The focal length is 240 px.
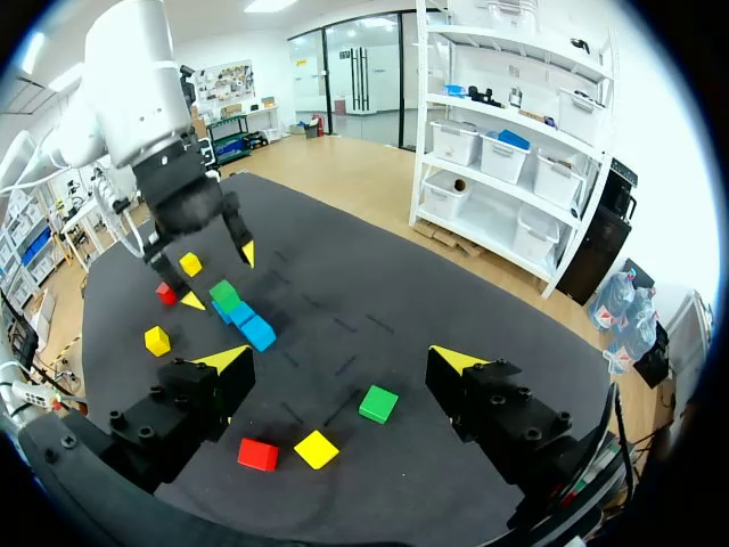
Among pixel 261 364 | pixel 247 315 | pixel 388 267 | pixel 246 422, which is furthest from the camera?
pixel 388 267

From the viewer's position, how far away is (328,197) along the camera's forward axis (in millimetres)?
2087

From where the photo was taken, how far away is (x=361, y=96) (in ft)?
9.668

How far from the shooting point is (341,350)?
28.9 centimetres

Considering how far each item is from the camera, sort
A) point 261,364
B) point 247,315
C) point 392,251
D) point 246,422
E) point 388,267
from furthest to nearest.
point 392,251 > point 388,267 > point 247,315 > point 261,364 > point 246,422

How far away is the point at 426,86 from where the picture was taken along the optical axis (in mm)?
1061

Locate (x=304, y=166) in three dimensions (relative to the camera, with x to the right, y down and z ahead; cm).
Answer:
(-53.0, -117.9, 268.1)

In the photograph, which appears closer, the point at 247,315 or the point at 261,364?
the point at 261,364

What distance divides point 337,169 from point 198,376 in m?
2.759

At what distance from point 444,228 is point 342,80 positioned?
3.020m

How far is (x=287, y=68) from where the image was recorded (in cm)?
303.7

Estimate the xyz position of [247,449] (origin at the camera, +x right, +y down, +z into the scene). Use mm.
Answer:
(-99, 180, 169)

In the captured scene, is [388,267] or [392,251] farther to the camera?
[392,251]

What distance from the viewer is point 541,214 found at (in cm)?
116.7

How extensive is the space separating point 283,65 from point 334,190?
2.978 m

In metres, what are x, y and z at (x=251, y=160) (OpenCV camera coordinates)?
(-1.421, -1.533, 3.060)

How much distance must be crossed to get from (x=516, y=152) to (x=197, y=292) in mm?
1413

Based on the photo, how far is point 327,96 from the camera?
3251 mm

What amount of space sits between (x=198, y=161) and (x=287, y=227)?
1.007ft

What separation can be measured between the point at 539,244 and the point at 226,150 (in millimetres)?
3695

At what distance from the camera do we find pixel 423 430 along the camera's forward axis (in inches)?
8.17

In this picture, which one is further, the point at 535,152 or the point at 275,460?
the point at 535,152

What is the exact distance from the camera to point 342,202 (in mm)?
2017
